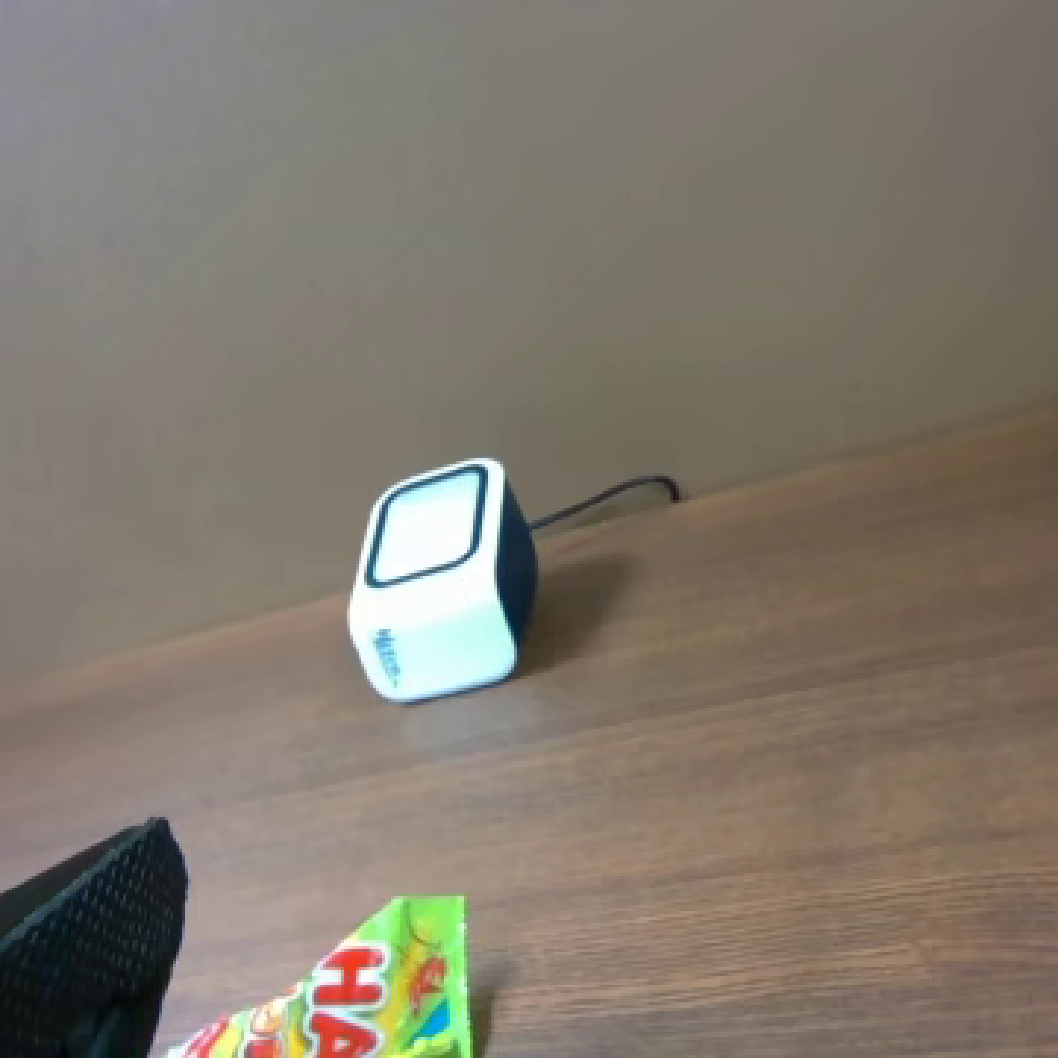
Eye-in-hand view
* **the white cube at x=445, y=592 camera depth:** 0.503 m
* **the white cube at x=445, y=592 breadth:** 0.112 m
